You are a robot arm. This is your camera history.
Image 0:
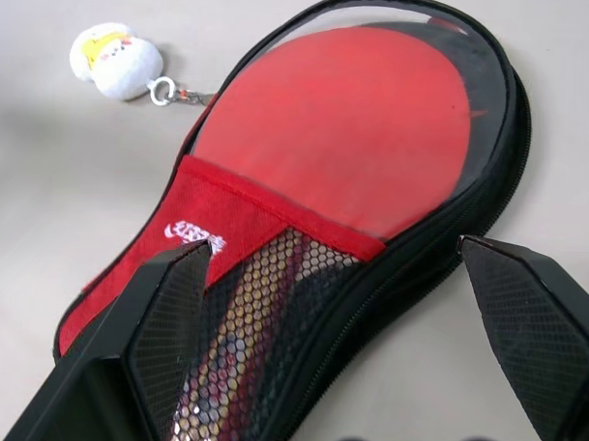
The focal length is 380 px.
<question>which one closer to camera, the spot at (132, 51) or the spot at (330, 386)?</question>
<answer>The spot at (330, 386), by the look of it.</answer>
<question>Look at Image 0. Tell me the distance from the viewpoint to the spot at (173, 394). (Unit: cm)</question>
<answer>It's 7.6 centimetres away.</answer>
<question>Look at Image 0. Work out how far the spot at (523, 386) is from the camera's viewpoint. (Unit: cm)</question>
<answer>I'd estimate 7.6 centimetres.</answer>
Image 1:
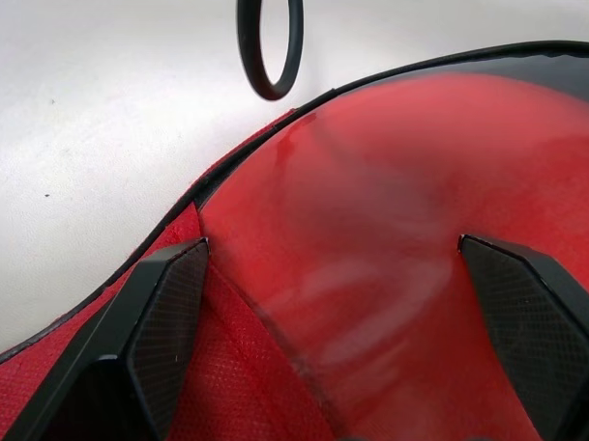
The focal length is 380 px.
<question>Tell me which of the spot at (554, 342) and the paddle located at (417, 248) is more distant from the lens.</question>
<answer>The paddle located at (417, 248), it's more distant.</answer>
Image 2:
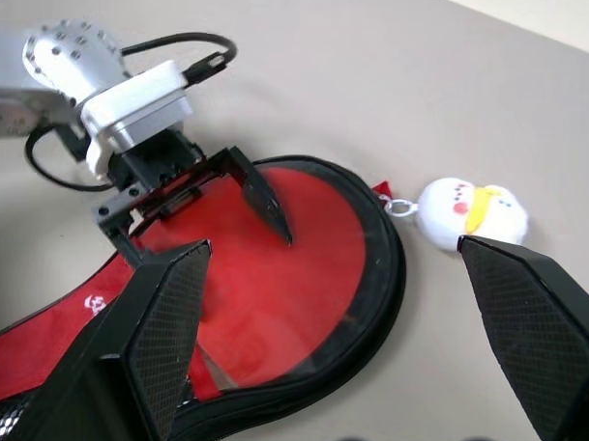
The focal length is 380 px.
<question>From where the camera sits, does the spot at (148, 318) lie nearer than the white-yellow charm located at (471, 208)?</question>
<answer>Yes.</answer>
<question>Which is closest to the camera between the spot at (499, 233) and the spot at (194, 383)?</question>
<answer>Pretty sure it's the spot at (194, 383).</answer>
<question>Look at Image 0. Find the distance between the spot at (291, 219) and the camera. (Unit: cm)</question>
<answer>The depth is 17.0 centimetres.</answer>
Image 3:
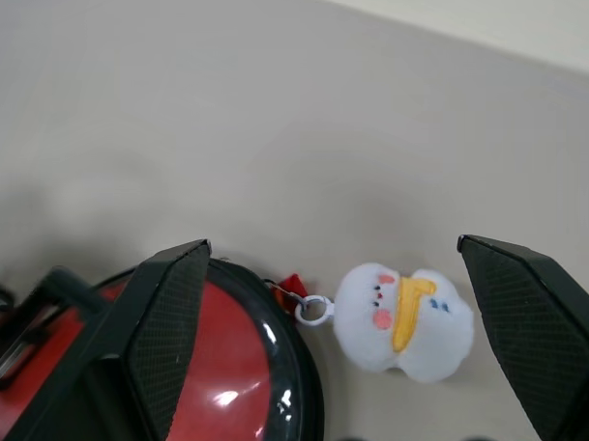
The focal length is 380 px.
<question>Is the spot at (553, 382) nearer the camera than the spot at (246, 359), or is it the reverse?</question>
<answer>Pretty sure it's the spot at (553, 382).</answer>
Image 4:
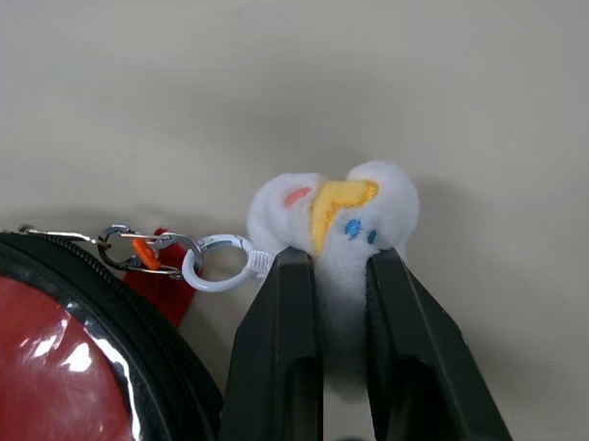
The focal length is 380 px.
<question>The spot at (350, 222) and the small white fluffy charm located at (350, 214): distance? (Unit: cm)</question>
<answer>I'd say 0.2 centimetres.</answer>
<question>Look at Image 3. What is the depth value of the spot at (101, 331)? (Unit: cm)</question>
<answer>The camera is 6.1 centimetres from the spot at (101, 331).</answer>
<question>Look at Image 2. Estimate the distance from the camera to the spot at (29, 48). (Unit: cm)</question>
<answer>Depth: 21.9 centimetres.</answer>
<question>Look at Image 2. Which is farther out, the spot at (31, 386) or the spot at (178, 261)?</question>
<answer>The spot at (31, 386) is further away.</answer>
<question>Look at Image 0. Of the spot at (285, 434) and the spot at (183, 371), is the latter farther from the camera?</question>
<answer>No.</answer>
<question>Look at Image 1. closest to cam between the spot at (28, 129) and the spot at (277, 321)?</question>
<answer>That's the spot at (277, 321).</answer>
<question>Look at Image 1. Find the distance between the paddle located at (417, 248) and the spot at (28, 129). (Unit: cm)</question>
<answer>17.2 centimetres</answer>
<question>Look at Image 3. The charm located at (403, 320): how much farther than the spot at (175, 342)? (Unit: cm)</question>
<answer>11.2 centimetres, approximately.</answer>
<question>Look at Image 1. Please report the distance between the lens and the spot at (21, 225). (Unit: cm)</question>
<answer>Looks like 14.4 centimetres.</answer>
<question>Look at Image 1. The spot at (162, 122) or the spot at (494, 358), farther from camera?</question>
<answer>The spot at (162, 122).</answer>
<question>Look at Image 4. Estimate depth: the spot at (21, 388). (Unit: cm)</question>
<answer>Its depth is about 10.5 centimetres.</answer>
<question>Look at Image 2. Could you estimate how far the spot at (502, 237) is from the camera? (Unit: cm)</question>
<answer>It's about 23.8 centimetres away.</answer>
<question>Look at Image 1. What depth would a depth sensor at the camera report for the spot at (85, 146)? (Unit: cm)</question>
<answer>About 16.2 centimetres.</answer>
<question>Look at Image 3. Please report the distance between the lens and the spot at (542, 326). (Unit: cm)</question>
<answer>It's 7.0 centimetres away.</answer>
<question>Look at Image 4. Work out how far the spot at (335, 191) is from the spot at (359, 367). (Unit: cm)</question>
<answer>They're about 3.7 centimetres apart.</answer>
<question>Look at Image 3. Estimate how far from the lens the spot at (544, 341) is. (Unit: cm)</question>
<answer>Approximately 7.0 centimetres.</answer>
